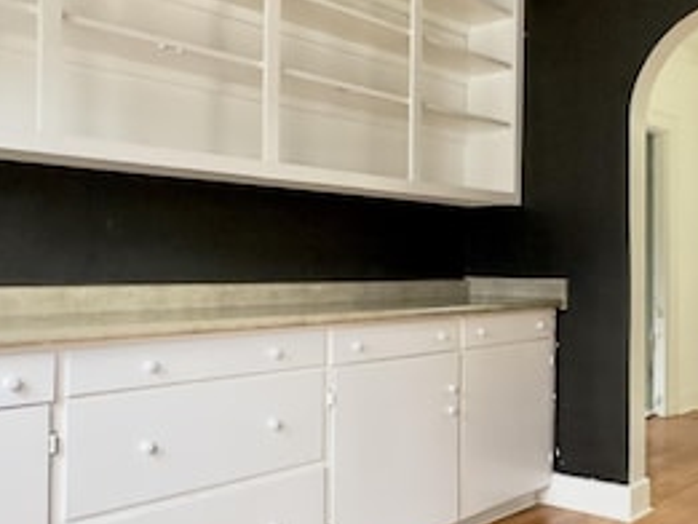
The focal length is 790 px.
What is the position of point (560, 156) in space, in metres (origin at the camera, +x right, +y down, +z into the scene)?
(1.00, -0.49, 3.59)

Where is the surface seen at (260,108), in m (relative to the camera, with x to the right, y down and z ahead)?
(-0.31, -0.58, 3.12)

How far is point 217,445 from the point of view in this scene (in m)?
2.39

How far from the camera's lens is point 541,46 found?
12.0ft

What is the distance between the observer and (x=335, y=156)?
11.1 feet

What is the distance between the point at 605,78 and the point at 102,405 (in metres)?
2.47

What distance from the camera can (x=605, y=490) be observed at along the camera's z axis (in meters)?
3.38

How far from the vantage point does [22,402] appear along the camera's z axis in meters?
2.03

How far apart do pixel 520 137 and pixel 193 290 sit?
1688mm

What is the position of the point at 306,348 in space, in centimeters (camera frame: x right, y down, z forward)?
(-12, 28, 260)

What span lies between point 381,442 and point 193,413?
0.77 metres

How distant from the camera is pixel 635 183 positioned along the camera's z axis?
3.35 m

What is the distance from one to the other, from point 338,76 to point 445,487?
1.74 m

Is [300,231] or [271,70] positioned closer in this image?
[271,70]

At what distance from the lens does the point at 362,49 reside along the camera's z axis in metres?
3.42

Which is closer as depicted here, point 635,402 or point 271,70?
point 271,70

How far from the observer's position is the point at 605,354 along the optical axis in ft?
11.2

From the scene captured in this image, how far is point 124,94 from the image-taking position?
9.24 ft

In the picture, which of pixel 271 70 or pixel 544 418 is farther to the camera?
pixel 544 418

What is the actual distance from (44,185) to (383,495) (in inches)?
59.2

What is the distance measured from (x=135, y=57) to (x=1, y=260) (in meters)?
0.78
